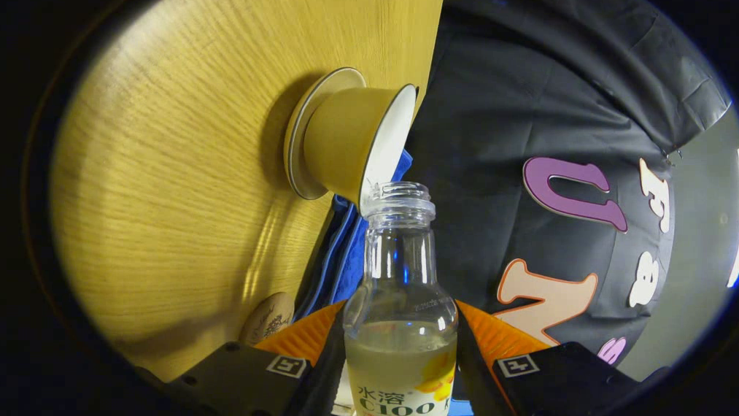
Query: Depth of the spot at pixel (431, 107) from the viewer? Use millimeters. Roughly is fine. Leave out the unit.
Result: 547
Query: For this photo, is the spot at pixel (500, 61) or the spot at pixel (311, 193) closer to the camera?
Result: spot at pixel (311, 193)
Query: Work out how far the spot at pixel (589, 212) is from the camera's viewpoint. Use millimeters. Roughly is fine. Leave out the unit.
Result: 326
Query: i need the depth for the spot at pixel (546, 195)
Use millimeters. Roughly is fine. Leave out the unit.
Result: 406
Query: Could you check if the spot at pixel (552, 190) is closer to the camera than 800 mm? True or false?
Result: True
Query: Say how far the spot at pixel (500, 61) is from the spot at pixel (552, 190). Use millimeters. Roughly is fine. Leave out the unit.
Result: 427
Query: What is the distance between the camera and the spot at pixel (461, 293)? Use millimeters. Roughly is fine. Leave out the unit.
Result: 439
